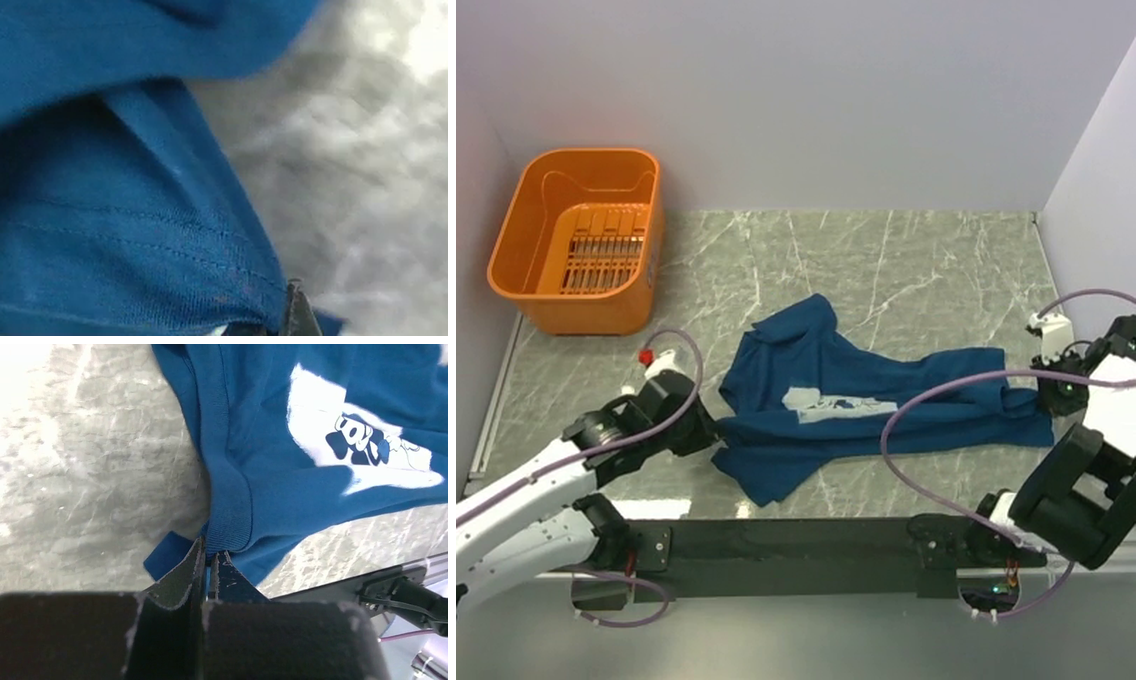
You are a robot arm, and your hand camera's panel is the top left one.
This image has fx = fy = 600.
(1) Depth ordering question: point 273,305 in front of point 0,18 relative to the camera?
(1) Yes
(2) No
Solution: 1
(2) Depth ordering question: point 168,199 in front of point 373,101 relative to the camera?
(1) No
(2) Yes
Solution: 2
(3) Depth ordering question: point 177,230 in front of point 82,20 relative to the camera?
(1) No
(2) Yes
Solution: 2
(4) How far from the camera would you say the fabric near 91,234 is?
(1) 3.9 inches
(2) 7.1 inches
Solution: 2
(5) Quick one: depth of point 0,20?
(1) 7.5 inches
(2) 3.7 inches
Solution: 1
(6) Can you estimate how far the fabric near 91,234 is from point 373,101?
(1) 4.1 inches
(2) 2.4 inches
Solution: 1
